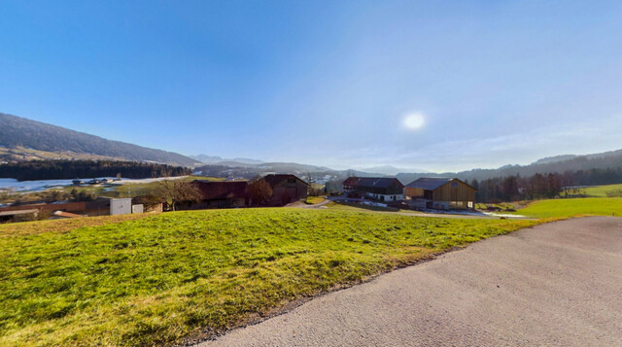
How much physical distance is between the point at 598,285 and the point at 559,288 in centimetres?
154

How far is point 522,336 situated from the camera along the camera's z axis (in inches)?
162

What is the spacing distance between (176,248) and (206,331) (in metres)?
7.28

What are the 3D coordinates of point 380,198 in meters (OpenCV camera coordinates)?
(20.92, 7.61, 58.34)

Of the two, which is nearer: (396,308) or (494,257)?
(396,308)

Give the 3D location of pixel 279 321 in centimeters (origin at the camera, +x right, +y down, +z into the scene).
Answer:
(-74, 346, 454)

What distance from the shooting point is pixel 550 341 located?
3.99 m

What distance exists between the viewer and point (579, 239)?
11.2 meters

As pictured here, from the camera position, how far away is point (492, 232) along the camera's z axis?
1238 cm

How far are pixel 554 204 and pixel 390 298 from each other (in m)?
77.3

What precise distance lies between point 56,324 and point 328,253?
8177 mm

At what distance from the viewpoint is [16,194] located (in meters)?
75.7

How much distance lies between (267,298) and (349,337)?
238cm

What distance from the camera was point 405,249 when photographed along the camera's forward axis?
31.7ft

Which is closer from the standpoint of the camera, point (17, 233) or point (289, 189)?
point (17, 233)

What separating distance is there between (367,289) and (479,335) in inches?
101

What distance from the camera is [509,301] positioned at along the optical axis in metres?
5.31

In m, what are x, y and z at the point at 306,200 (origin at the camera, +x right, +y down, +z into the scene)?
(-1.17, 7.29, 51.94)

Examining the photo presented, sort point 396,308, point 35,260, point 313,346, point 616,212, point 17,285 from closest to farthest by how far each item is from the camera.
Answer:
1. point 313,346
2. point 396,308
3. point 17,285
4. point 35,260
5. point 616,212

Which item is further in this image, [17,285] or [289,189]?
[289,189]

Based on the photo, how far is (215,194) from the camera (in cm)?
4247

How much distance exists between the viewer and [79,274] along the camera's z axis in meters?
7.23

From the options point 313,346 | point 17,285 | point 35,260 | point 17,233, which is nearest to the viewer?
point 313,346
